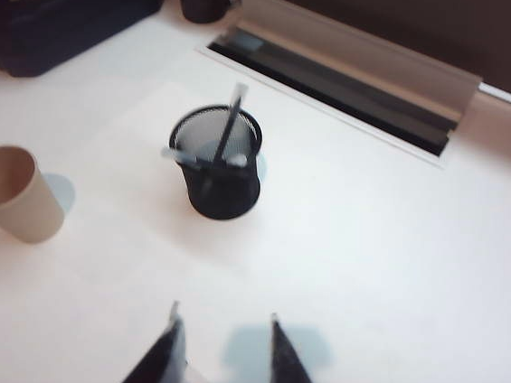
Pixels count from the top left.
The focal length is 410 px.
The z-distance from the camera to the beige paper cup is seventeen inches.
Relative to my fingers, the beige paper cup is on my left.
